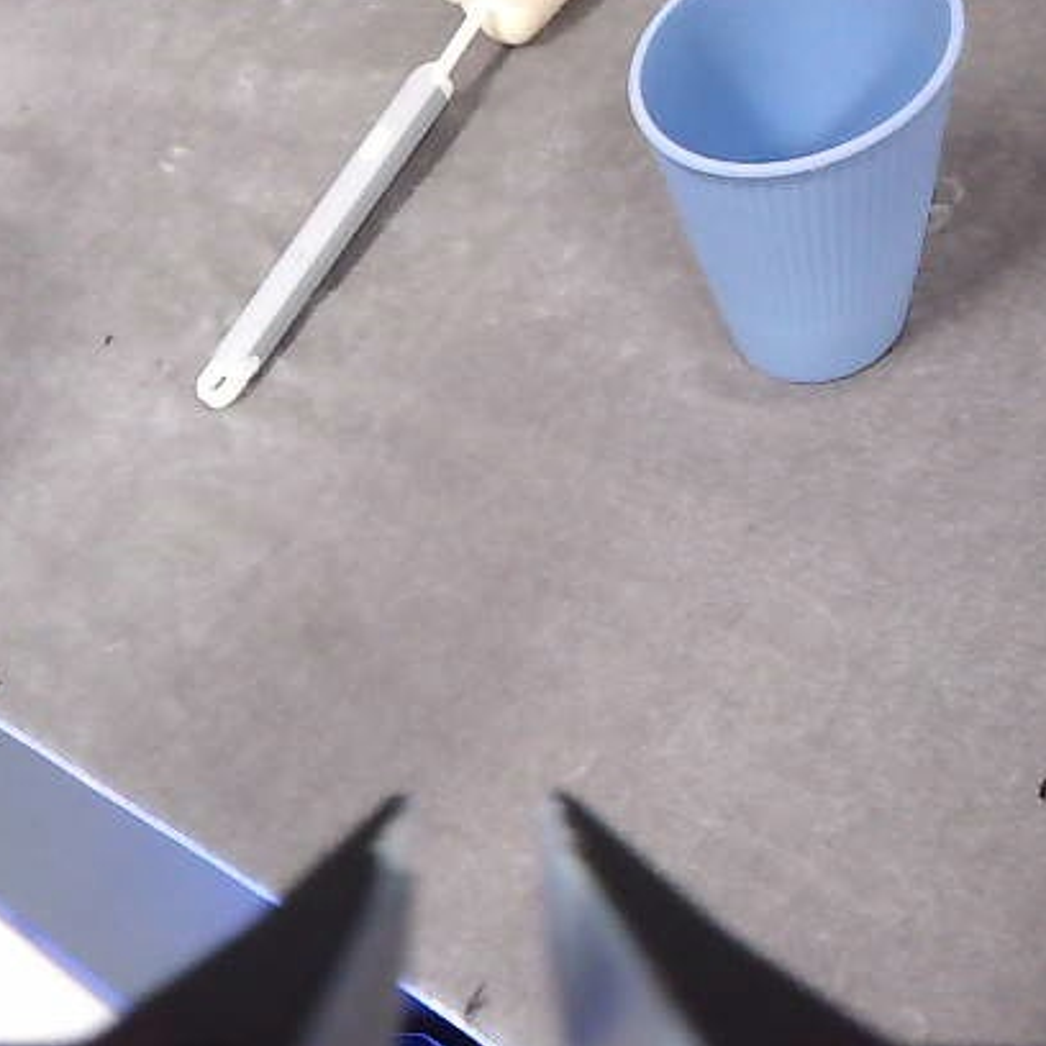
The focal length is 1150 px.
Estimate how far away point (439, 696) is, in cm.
36.7
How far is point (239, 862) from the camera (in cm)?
36.3
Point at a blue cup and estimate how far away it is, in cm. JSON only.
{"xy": [788, 103], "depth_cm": 34.7}
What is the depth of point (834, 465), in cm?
35.9
